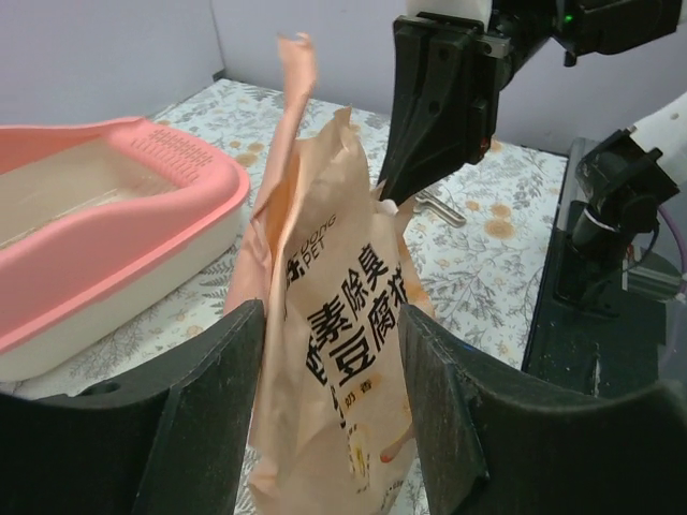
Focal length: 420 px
Query: Report the depth value at point x=379, y=424. [inches] Format: JSON
Result: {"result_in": 9.7}
Query: Report the depth value at point x=444, y=357. [inches] Format: JSON
Result: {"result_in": 3.7}
Query: Report the depth value at point x=133, y=225. [inches] Format: JSON
Result: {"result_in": 15.6}
Query: Report the depth value at point x=453, y=193. [inches] Format: JSON
Result: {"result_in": 24.4}
Query: Report the depth value at point x=599, y=177. [inches] Format: JSON
Result: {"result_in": 17.4}
